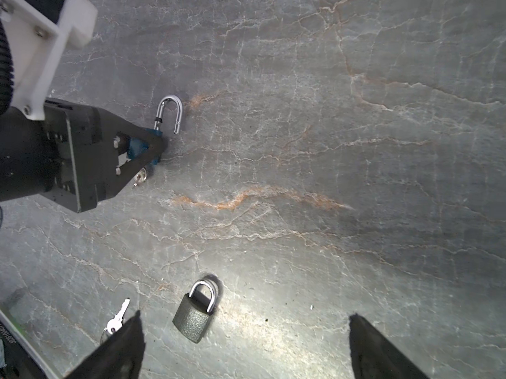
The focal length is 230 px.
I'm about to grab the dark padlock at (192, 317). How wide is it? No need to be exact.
around 0.03 m
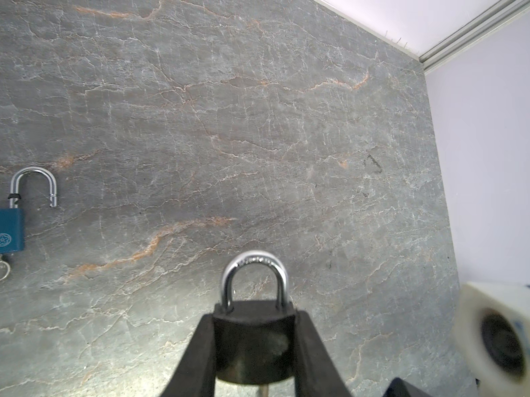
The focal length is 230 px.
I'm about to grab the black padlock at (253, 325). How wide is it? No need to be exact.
around 0.03 m
